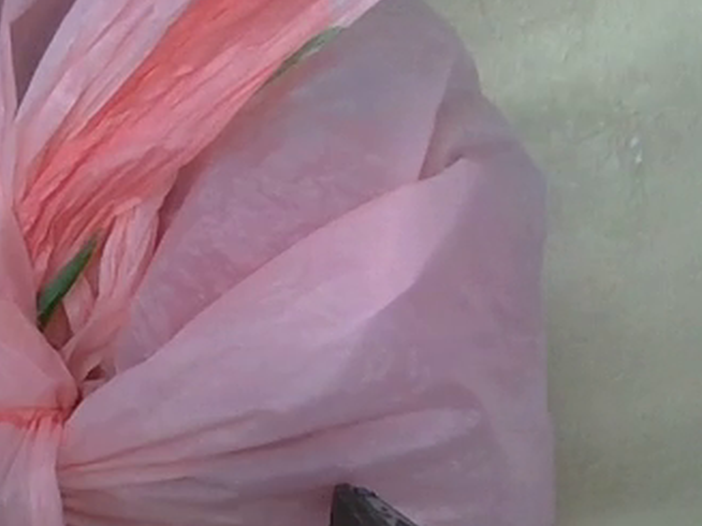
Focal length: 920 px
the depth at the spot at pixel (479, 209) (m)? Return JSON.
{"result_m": 0.160}
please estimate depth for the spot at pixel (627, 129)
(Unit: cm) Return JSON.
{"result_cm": 29.1}
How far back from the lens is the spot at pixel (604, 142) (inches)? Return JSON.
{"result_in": 11.4}
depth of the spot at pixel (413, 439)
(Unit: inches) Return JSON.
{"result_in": 5.8}
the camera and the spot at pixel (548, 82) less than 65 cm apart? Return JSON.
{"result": true}
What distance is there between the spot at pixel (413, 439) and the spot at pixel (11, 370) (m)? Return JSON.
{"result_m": 0.064}
